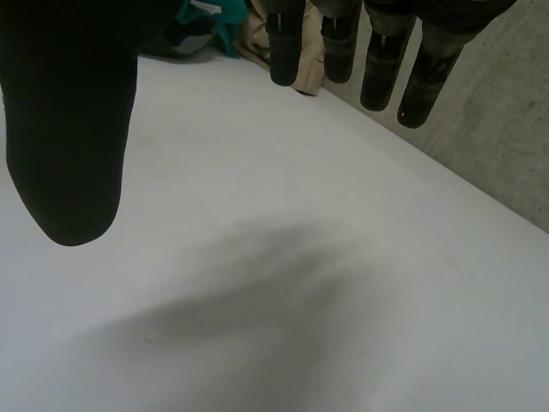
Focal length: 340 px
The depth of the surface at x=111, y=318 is 0.155m.
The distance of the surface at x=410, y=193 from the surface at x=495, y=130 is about 0.280m.
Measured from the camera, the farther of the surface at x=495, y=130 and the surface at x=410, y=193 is the surface at x=495, y=130.
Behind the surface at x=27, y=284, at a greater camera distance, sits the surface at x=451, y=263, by 0.158m.
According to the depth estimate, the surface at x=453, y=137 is 0.622m from the camera.
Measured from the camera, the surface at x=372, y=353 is 0.192m away.
